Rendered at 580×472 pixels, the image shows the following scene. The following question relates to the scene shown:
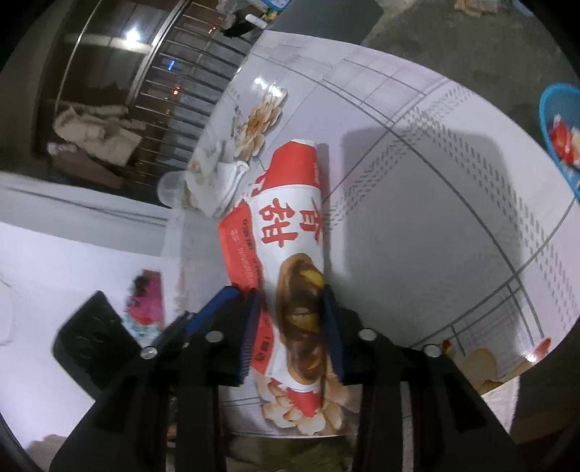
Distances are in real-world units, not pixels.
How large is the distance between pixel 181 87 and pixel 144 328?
86.81 inches

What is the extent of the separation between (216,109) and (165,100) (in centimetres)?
206.3

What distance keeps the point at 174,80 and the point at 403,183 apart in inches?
97.73

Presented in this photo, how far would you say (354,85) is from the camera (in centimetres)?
12.5

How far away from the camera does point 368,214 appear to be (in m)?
0.106

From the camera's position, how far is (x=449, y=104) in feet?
0.246

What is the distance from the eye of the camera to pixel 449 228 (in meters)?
0.073

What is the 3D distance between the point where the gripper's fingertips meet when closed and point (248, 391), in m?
0.101

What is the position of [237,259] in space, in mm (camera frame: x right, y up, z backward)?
(-31, -12, -137)

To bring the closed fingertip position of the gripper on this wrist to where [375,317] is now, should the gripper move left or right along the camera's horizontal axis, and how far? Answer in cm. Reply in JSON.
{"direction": "right", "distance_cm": 3.9}

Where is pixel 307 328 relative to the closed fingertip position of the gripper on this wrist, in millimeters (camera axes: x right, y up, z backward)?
(9, -7, 24)

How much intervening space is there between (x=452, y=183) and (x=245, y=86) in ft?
1.143

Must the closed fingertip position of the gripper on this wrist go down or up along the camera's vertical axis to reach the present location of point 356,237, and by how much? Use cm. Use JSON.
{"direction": "up", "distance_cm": 3.8}

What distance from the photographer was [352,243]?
0.111 m

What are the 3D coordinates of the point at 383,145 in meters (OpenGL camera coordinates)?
(0.051, 0.050, -0.104)

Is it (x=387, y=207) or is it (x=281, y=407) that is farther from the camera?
(x=281, y=407)

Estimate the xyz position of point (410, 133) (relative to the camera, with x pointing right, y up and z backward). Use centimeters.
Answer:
(6.2, 5.4, -9.2)

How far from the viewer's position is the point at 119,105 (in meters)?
1.463

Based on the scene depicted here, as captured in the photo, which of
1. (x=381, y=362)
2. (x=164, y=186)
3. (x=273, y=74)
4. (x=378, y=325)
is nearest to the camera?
(x=381, y=362)

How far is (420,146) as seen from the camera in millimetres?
87

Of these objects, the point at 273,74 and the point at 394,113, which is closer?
the point at 394,113

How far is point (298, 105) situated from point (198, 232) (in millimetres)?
235

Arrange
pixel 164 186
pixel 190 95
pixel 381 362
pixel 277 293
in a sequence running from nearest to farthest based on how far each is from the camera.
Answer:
pixel 381 362
pixel 277 293
pixel 164 186
pixel 190 95

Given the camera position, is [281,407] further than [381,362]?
Yes

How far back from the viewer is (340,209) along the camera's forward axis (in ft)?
0.395

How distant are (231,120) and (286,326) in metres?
0.320

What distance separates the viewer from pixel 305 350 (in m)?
0.104
